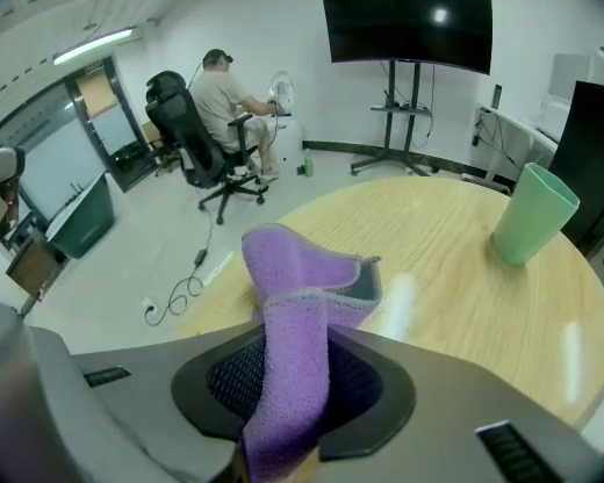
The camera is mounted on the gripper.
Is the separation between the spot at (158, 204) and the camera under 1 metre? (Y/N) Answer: N
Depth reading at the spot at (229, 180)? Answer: Approximately 2.18 metres.
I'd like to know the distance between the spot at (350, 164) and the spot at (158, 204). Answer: Around 3.56 metres, point to point.
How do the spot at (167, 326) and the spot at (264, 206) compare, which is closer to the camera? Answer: The spot at (167, 326), by the look of it.
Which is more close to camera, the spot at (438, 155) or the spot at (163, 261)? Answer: Pretty sure it's the spot at (163, 261).
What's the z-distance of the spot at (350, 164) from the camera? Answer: The camera is 2.76 metres from the spot at (350, 164).
